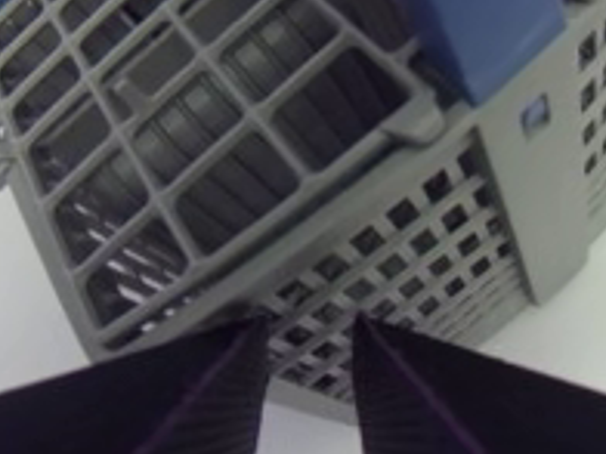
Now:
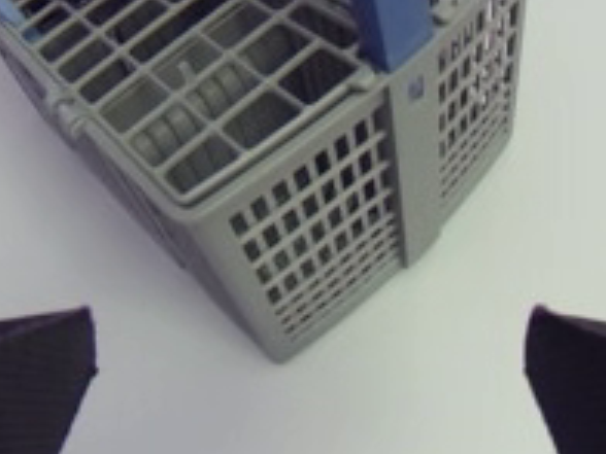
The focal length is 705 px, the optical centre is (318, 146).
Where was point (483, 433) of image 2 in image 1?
out of view
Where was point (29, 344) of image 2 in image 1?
on the gripper
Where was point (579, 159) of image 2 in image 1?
out of view
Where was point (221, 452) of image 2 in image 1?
out of view
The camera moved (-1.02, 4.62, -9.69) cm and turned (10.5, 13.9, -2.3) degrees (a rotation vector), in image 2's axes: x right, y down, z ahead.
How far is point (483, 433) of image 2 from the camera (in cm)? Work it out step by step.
In image 1: out of view, so can't triangulate
Estimated depth ≈ 23.3 cm
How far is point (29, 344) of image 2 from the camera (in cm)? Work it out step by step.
In image 1: it moves with the camera, so can't triangulate
Estimated depth ≈ 8.1 cm
